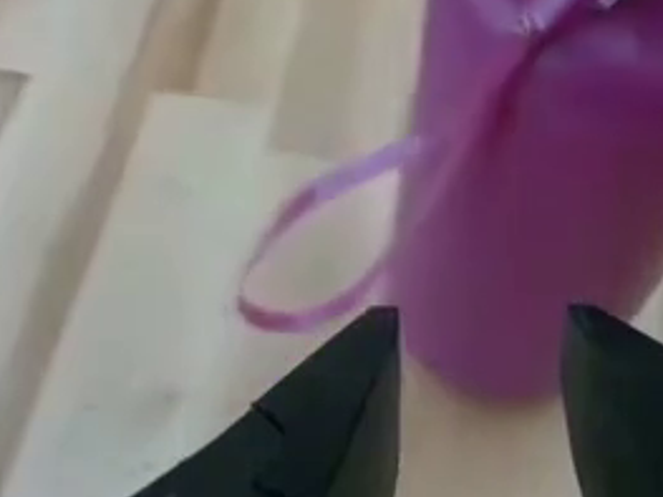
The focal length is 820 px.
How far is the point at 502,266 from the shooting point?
0.170 m

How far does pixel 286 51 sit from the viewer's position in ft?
0.998

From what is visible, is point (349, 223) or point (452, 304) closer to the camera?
point (452, 304)

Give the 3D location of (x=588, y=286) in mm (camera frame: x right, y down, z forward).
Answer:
(54, 8, 168)

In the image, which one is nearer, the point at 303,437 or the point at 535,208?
the point at 303,437

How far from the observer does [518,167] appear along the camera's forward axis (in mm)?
146

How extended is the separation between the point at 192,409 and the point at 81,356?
0.036 m

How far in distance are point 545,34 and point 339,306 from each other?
135 mm

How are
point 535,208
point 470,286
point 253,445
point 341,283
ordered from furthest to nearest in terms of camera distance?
point 341,283
point 470,286
point 535,208
point 253,445

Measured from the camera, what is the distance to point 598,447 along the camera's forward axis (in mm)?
90

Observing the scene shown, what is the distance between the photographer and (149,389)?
23.5cm

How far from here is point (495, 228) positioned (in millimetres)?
162

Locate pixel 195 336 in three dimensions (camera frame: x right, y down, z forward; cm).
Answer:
(-3.8, 2.5, 24.3)

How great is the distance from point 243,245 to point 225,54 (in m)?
0.084

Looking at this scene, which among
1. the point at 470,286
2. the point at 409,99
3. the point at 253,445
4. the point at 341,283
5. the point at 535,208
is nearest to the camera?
the point at 253,445

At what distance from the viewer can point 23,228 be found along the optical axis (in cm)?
26.2

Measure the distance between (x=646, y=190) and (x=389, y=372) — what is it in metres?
0.078

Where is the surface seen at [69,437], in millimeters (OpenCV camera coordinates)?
(-68, 49, 227)

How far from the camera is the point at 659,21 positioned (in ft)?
0.400

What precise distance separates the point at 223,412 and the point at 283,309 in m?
0.035

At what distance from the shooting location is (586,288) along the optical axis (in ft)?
0.553

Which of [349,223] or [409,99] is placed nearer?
[349,223]
